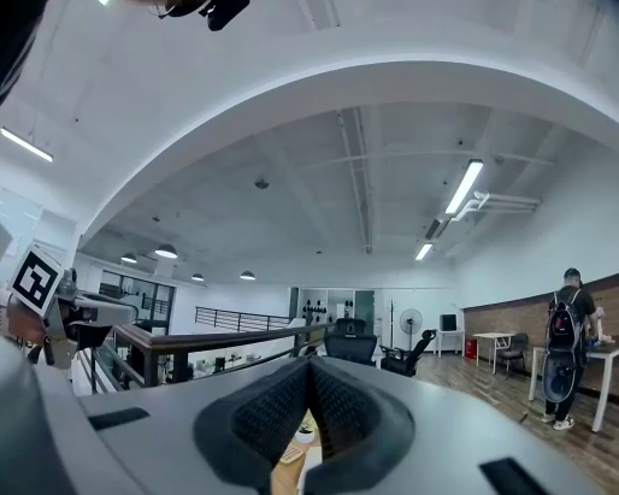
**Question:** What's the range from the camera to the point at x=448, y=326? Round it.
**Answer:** about 411cm

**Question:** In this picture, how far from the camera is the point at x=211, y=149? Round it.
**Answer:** about 109cm

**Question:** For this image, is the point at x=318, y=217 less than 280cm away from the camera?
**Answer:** nope

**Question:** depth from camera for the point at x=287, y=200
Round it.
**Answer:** about 384cm

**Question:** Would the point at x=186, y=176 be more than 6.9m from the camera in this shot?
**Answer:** nope

